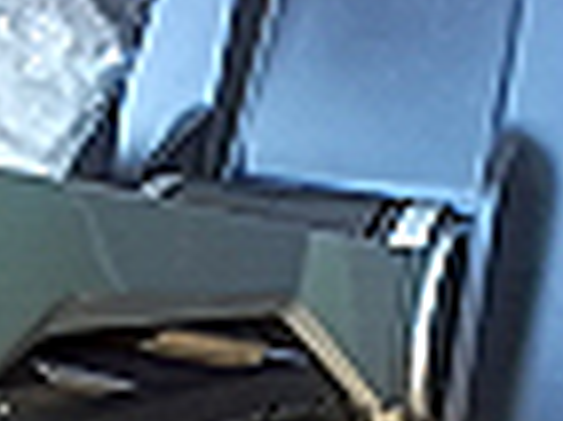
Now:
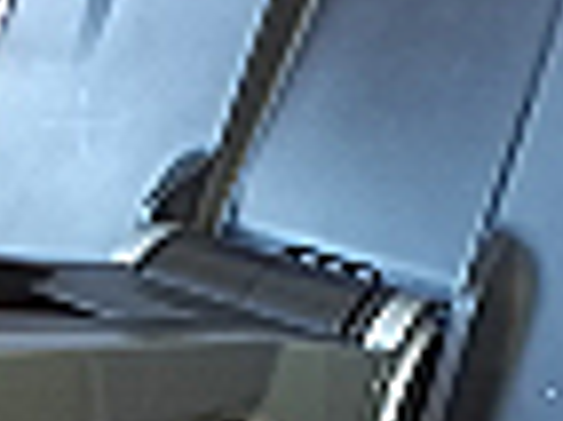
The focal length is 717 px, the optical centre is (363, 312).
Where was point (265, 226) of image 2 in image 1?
[273, 171]
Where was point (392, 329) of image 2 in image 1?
[416, 231]
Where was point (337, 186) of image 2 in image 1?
[339, 121]
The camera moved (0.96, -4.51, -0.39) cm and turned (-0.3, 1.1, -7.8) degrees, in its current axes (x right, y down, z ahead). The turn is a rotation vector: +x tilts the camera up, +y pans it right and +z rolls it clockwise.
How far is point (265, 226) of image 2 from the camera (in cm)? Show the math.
Same point in image 1: (273, 171)
Lens distortion: small
Corrected for the turn = (273, 171) rotated by (0.3, -1.1, 7.8) degrees = (279, 155)
Parallax in y = 155 - 226 = -71 px
Pixels from centre = 155 - 312 = -157 px
Depth = (focal length * move down - pixels from centre * move ahead) / parallax = (717 * (-4.51) - (-157) * (-0.39)) / (-71) = (-3233.67 - 61.23) / (-71) = -3294.9 / (-71) = 46.4 cm
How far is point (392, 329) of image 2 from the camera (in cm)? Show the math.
Same point in image 1: (416, 231)
Lens distortion: small
Corrected for the turn = (416, 231) rotated by (0.3, -1.1, 7.8) degrees = (413, 234)
Parallax in y = 234 - 329 = -95 px
Pixels from centre = 234 - 312 = -78 px
Depth = (focal length * move down - pixels from centre * move ahead) / parallax = (717 * (-4.51) - (-78) * (-0.39)) / (-95) = (-3233.67 - 30.42) / (-95) = -3264.09 / (-95) = 34.4 cm
